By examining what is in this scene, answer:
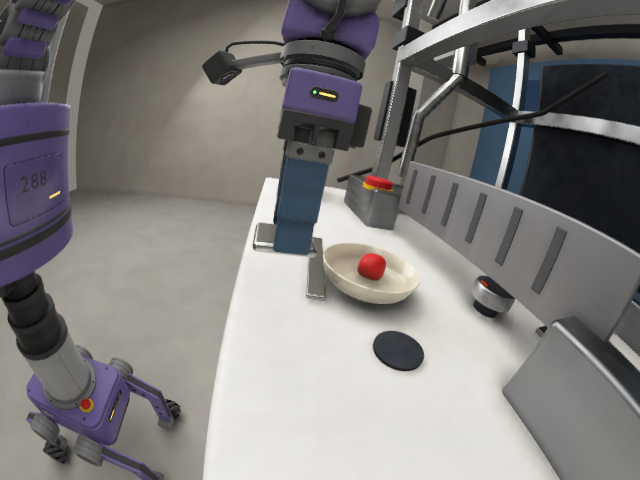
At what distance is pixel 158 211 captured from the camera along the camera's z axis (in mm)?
2678

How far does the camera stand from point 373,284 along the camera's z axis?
432 mm

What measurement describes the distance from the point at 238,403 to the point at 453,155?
4175 millimetres

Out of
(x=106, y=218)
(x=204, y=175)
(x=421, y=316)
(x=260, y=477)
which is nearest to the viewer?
(x=260, y=477)

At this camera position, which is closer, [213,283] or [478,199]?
[478,199]

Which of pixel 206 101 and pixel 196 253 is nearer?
pixel 196 253

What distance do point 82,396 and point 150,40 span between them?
4210mm

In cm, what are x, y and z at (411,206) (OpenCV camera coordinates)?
(24.8, -9.1, 65.5)

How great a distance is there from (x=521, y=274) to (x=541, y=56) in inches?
135.09

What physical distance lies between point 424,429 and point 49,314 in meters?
0.70

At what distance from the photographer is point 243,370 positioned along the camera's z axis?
225 millimetres

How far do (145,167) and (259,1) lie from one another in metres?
2.91

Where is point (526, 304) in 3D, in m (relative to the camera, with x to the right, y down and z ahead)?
(0.307, 0.096, 0.282)

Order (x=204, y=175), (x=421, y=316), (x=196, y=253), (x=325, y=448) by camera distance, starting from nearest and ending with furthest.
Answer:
(x=325, y=448)
(x=421, y=316)
(x=196, y=253)
(x=204, y=175)

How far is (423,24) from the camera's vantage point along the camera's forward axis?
2030mm

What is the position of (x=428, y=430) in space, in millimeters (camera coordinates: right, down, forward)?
(106, 187, 184)

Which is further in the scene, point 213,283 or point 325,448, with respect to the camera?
point 213,283

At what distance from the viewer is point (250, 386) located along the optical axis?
0.686ft

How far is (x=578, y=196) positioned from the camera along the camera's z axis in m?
0.62

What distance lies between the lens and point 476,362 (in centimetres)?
28.1

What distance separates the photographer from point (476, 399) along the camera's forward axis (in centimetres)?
21.9

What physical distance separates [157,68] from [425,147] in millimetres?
4203

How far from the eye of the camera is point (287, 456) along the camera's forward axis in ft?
0.49
